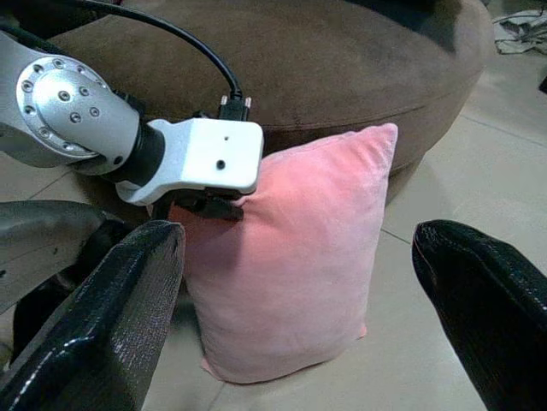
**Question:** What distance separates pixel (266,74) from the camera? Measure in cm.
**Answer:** I'd say 37.6 cm.

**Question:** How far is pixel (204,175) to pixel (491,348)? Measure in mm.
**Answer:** It's about 182 mm.

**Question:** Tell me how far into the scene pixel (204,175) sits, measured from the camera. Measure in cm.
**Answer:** I'd estimate 22.2 cm.

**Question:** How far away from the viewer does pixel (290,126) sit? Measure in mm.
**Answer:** Pixel (290,126) sits about 387 mm away.

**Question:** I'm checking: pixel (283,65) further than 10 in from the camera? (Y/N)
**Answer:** Y

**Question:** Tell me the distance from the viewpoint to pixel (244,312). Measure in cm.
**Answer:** 37.8 cm.

